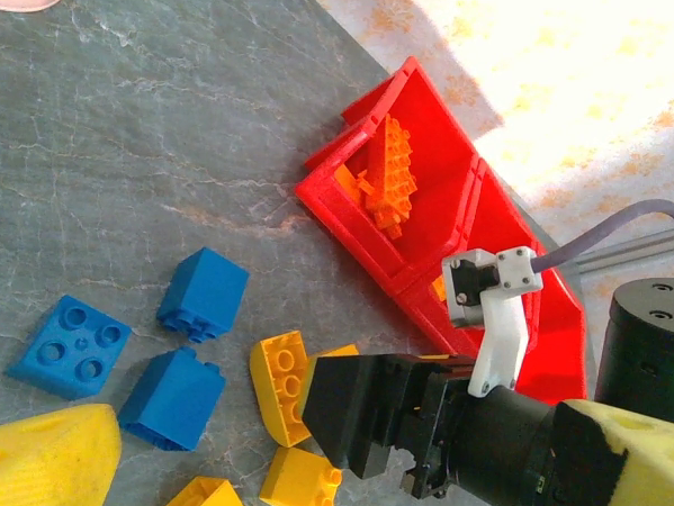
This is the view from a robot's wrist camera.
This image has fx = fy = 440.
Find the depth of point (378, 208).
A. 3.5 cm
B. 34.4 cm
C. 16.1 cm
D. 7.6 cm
B
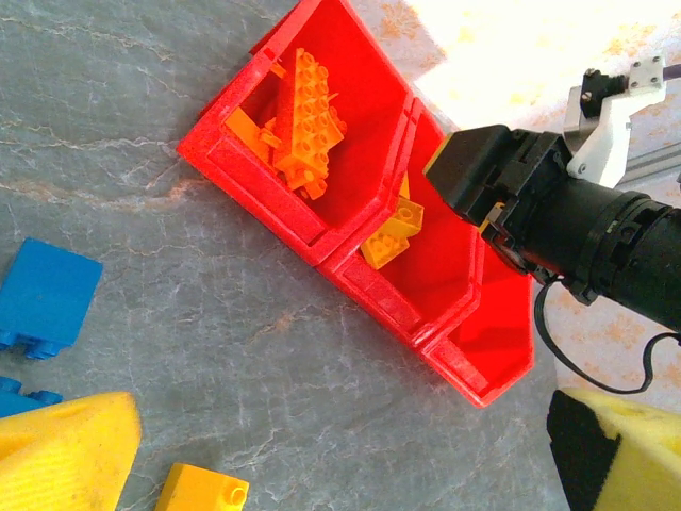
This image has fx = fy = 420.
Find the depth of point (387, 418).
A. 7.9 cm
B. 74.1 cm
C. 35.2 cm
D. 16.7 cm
C
